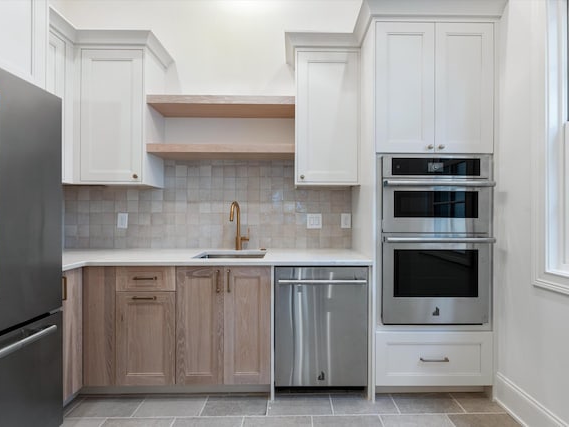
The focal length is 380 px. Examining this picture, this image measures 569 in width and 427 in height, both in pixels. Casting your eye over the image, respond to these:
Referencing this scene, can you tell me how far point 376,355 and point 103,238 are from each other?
2.23 meters

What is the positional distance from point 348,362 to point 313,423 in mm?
410

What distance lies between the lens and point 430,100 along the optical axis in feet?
7.51

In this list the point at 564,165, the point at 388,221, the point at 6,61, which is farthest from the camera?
the point at 388,221

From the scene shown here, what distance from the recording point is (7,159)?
1.31 meters

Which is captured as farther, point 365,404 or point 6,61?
point 365,404

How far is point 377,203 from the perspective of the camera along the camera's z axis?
2.30 m

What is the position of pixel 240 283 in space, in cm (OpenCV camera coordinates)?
(-27, 43, 236)

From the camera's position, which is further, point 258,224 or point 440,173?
point 258,224

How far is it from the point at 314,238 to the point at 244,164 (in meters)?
0.81

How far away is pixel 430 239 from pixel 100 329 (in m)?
2.08

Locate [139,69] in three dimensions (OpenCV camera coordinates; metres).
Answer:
(-1.00, -1.00, 2.66)

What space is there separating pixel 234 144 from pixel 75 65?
120cm

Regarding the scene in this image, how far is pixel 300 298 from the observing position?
2.33 meters

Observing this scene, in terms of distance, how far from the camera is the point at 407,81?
229cm

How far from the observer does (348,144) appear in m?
2.63

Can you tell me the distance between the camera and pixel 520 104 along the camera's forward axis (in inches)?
81.4

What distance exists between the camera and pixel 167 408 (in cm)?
229

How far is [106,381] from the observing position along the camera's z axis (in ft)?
7.78

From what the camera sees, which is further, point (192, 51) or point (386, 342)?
point (192, 51)

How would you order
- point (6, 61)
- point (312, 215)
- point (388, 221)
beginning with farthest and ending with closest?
point (312, 215), point (388, 221), point (6, 61)

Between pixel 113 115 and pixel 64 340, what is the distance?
1.47m

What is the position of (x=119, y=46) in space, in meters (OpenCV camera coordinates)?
(-1.13, -1.14, 2.64)
